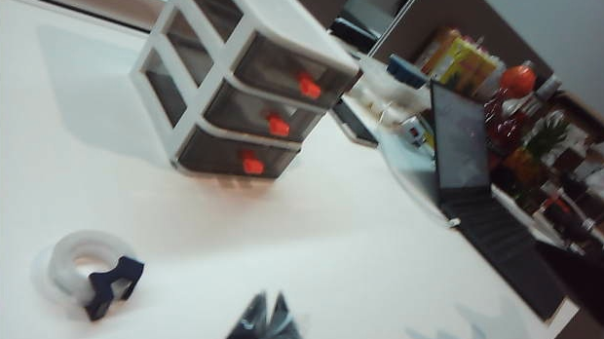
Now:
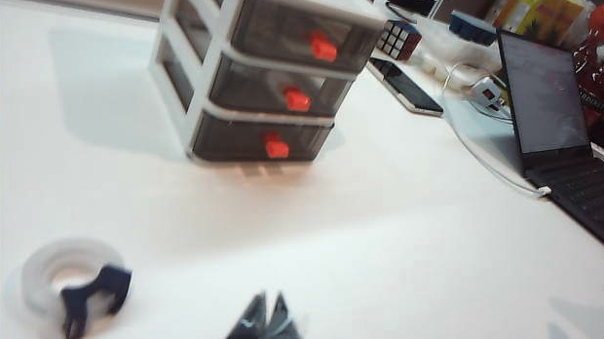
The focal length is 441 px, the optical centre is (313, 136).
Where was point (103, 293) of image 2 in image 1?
[122, 281]
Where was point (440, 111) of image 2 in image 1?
[376, 143]
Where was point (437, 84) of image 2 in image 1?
[373, 117]
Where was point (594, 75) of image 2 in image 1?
[500, 126]
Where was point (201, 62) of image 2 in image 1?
[195, 82]
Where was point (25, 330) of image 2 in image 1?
[54, 308]
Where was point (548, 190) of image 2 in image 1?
[458, 222]
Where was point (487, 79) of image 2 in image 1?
[414, 118]
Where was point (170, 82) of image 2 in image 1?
[156, 93]
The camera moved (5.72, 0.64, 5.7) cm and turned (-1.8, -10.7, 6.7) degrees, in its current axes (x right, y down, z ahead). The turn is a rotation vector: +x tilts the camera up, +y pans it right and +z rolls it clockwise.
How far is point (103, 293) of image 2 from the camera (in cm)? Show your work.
Match in image 1: (122, 281)
Lens distortion: small
Without the rotation = (122, 281) rotated by (1.8, 10.7, -6.7) degrees = (230, 273)
Parallax in x = 230 - 103 = 127 px
Pixels from centre = 230 - 313 = -83 px
Depth = (focal length · move right - pixels from centre · move ahead) / parallax = (441 · 5.72 - (-83) · 5.7) / 127 = (2522.52 - (-473.1)) / 127 = 2995.62 / 127 = 23.6 cm
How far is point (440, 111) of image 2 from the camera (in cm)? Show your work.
Match in image 1: (376, 143)
Lens distortion: small
Without the rotation = (376, 143) rotated by (1.8, 10.7, -6.7) degrees = (463, 116)
Parallax in x = 463 - 440 = 23 px
Pixels from centre = 463 - 313 = 150 px
Depth = (focal length · move right - pixels from centre · move ahead) / parallax = (441 · 5.72 - 150 · 5.7) / 23 = (2522.52 - 855) / 23 = 1667.52 / 23 = 72.5 cm
